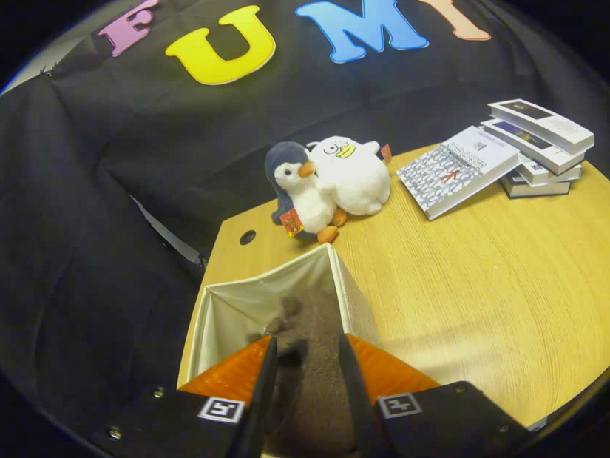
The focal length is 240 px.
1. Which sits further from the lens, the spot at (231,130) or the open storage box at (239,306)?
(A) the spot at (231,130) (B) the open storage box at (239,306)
A
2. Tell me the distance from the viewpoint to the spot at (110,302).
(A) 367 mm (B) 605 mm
B
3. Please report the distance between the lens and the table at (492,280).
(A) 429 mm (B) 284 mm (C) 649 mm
B
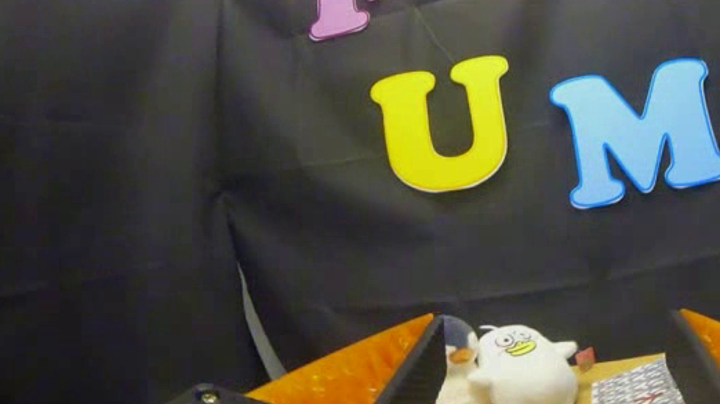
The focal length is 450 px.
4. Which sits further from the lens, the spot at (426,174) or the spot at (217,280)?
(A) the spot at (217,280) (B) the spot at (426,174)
A
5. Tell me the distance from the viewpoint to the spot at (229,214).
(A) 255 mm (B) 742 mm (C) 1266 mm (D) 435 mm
C
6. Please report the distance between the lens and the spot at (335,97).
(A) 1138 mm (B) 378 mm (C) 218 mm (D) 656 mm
A
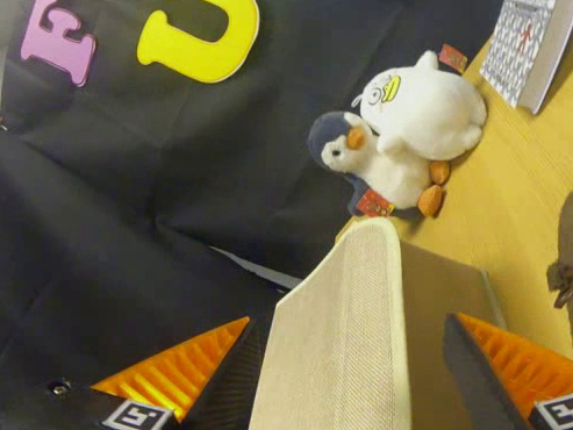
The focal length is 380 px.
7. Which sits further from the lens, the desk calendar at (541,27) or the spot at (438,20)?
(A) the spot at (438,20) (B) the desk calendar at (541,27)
A
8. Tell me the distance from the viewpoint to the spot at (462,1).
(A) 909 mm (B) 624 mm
B
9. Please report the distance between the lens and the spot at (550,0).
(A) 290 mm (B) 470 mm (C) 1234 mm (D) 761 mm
A
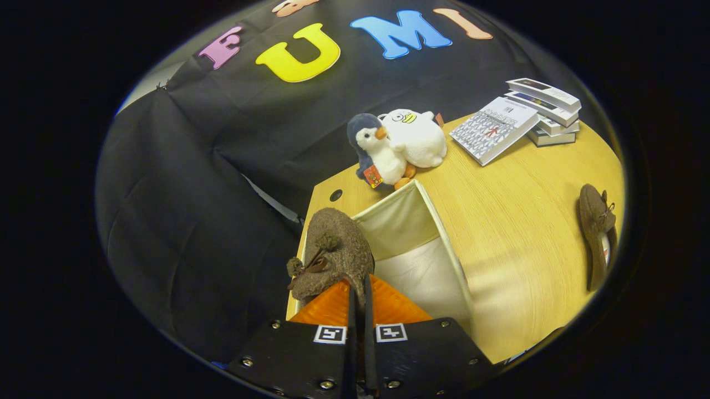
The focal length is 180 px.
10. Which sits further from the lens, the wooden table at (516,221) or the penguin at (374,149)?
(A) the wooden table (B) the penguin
B
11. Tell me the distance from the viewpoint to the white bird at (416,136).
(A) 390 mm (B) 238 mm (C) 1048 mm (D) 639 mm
A
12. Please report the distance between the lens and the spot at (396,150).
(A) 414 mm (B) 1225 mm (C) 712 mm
A
